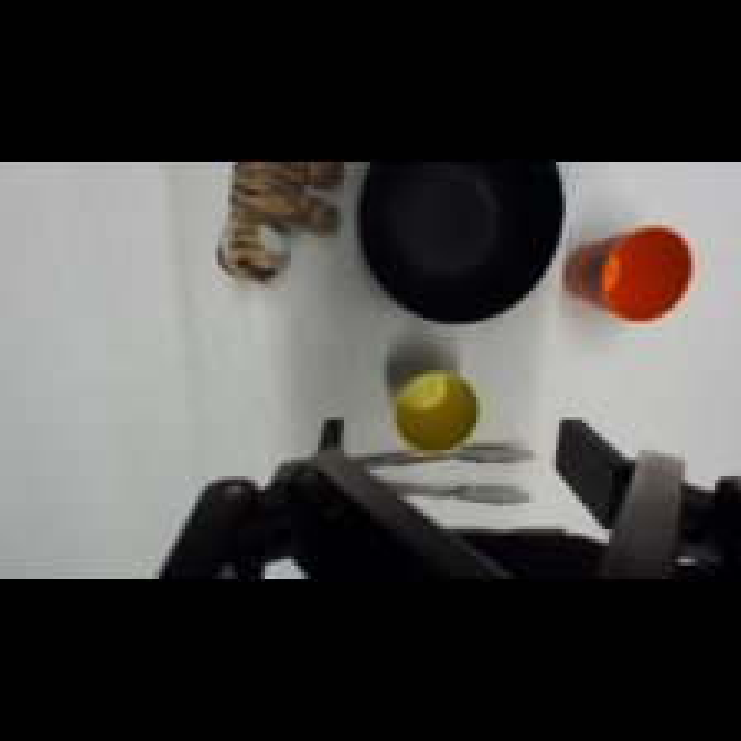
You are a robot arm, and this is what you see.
Am I right that the yellow cup at (435, 411) is wider than 2in?
(1) No (2) Yes
2
In this picture, how far from the camera is the tiger at (266, 200)?
(1) 4.5in (2) 2.7in (3) 12.6in (4) 7.5in
3
